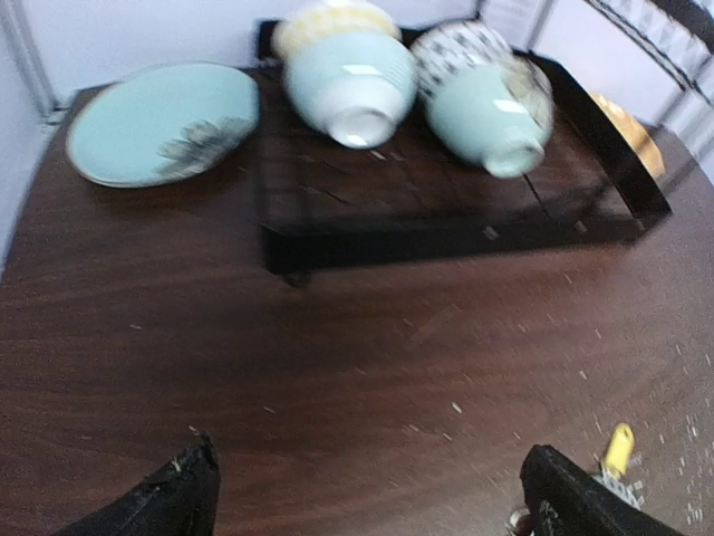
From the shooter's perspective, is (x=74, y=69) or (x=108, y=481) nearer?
(x=108, y=481)

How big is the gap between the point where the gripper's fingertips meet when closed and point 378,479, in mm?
136

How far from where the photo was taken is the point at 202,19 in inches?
13.02

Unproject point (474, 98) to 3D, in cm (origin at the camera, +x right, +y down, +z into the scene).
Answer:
(8.3, -14.0, 26.1)

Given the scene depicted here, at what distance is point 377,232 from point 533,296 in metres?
0.158

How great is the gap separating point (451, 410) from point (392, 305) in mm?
85

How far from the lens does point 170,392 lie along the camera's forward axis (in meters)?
0.211

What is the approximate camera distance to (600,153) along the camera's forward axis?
15.32 inches

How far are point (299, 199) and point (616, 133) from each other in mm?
375

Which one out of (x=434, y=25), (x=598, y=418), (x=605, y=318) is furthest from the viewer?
(x=434, y=25)

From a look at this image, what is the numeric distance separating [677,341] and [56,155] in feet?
2.242

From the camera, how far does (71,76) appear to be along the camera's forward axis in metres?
0.326

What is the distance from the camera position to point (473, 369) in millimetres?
256

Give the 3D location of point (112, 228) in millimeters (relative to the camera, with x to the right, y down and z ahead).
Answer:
(-209, -42, 256)

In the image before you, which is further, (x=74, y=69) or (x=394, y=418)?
(x=74, y=69)

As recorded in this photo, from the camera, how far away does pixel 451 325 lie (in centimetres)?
26.9

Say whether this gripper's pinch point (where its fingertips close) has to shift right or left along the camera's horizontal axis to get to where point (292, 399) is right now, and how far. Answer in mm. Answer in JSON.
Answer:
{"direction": "left", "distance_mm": 48}

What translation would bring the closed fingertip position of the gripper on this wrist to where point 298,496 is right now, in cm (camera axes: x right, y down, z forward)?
(-4.3, 7.7, 10.3)

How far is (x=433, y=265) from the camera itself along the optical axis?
29.2 centimetres

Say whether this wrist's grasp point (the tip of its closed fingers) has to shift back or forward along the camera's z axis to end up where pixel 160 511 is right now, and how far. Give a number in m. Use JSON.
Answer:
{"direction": "back", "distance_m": 0.031}

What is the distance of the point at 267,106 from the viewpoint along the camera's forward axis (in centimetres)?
33.7

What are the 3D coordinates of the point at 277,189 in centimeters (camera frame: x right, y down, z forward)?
(-7.3, -7.3, 29.1)

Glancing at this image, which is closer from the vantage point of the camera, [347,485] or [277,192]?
[347,485]

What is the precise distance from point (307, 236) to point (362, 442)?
130mm

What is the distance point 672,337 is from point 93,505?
524mm

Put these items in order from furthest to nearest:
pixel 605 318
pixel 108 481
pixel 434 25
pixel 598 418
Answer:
pixel 434 25, pixel 605 318, pixel 598 418, pixel 108 481

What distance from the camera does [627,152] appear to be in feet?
1.148
